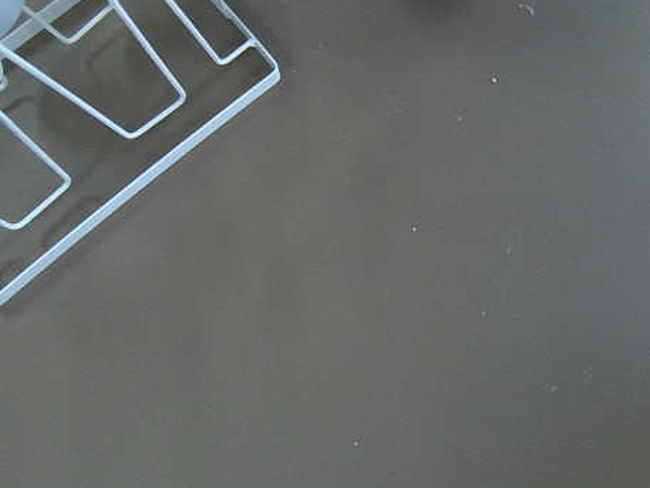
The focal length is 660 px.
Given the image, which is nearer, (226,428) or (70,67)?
(226,428)

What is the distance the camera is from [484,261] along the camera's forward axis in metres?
0.402

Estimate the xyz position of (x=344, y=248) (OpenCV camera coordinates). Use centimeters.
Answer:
(1.2, 0.3, 40.8)

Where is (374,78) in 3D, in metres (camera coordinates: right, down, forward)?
(0.032, -0.106, 0.424)

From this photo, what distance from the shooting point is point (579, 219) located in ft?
1.323

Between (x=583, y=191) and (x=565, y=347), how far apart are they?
98mm

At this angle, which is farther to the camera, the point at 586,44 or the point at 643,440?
the point at 586,44

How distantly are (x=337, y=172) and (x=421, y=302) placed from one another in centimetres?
9.6

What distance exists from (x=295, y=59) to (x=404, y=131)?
0.281 feet

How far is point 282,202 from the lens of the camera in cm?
41.4

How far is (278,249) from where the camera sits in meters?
0.410

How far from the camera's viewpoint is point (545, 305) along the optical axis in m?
0.396

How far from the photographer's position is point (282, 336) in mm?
401

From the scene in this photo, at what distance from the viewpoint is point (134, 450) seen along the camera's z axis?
0.395 m

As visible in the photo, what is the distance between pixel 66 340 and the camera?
40.8 centimetres

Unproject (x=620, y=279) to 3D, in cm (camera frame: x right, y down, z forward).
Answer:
(18.1, 2.2, 39.6)

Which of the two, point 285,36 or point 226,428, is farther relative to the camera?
point 285,36

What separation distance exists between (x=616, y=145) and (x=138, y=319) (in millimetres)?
316

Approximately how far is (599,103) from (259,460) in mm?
306

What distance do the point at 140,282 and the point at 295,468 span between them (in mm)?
145

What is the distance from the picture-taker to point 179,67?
431 mm
